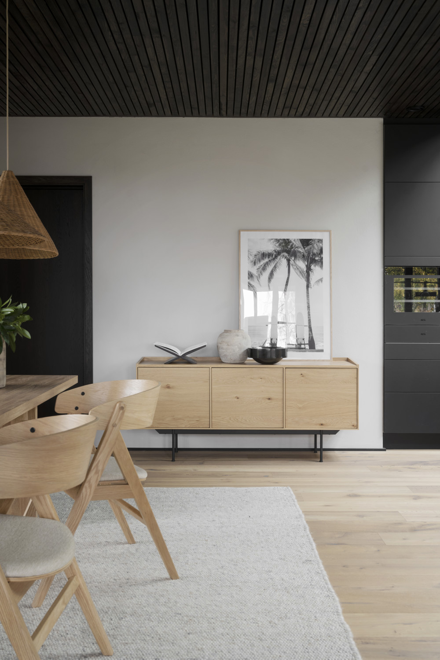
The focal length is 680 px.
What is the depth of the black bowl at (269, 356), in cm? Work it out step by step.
Edges: (247, 355), (286, 355)
True size ≈ 28.6 cm
Apparent size = 286 - 247 = 39 px
Distance = focal length * true size / apparent size = 680 * 28.6 / 39 = 498.7 cm
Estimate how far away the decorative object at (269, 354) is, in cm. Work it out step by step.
Edges: (248, 355), (286, 355)
True size ≈ 28.5 cm
Apparent size = 286 - 248 = 38 px
Distance = focal length * true size / apparent size = 680 * 28.5 / 38 = 510.0 cm
